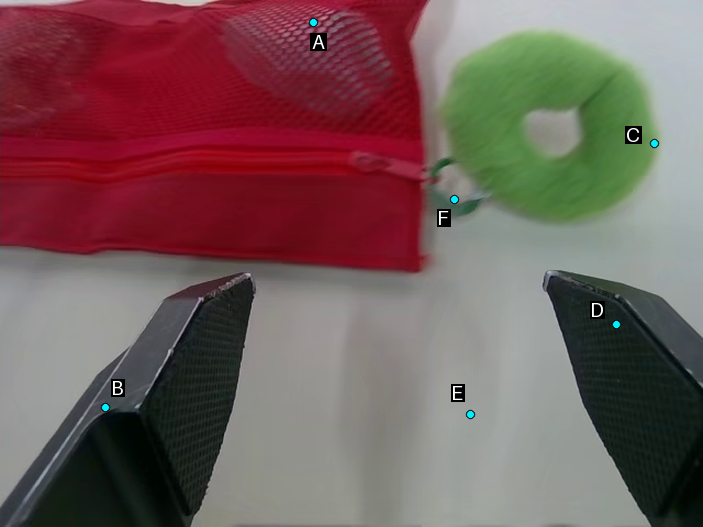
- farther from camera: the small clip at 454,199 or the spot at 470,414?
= small clip at 454,199
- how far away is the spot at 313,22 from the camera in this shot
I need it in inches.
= 7.3
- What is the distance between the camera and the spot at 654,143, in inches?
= 5.8
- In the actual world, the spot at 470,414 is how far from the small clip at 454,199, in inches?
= 3.0
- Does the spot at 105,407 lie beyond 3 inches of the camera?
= no
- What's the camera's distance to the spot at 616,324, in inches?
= 2.9
